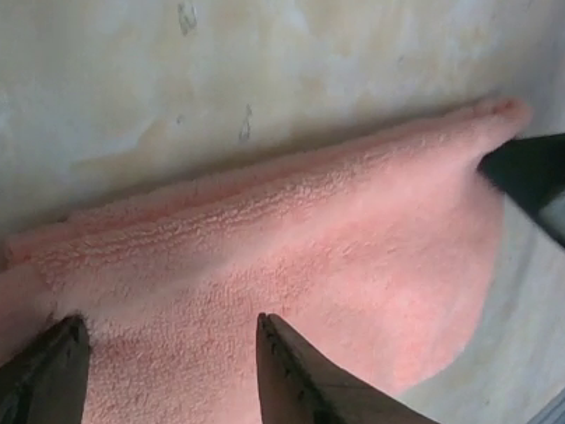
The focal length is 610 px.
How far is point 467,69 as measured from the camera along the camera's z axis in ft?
0.860

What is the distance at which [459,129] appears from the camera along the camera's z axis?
254 mm

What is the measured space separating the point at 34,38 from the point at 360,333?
0.542ft

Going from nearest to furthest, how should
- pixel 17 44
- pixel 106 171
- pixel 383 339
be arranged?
pixel 17 44
pixel 106 171
pixel 383 339

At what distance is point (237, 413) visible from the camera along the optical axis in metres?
0.189

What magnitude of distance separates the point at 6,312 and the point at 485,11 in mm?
219

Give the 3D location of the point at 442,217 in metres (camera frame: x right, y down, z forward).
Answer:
(0.064, 0.003, 0.267)

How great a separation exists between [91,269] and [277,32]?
0.275 ft

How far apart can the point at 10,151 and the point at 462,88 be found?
19.7 centimetres

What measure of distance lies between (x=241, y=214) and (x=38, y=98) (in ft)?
0.205

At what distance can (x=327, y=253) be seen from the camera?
0.205 metres

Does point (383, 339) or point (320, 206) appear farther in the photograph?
point (383, 339)

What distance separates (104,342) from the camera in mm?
140

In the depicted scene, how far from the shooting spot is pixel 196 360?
0.168 meters

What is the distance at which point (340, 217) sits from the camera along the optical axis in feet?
0.664

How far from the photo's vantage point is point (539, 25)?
0.302 meters

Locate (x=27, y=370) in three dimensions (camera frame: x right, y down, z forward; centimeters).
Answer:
(-4.4, 2.7, 9.7)

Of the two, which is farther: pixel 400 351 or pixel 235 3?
pixel 400 351

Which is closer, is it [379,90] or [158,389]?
[158,389]

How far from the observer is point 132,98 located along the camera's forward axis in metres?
0.138

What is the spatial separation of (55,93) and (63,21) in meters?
0.014

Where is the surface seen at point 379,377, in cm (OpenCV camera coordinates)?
(3.9, 6.9, 25.9)

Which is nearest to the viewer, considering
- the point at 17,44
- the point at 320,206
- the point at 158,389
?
the point at 17,44
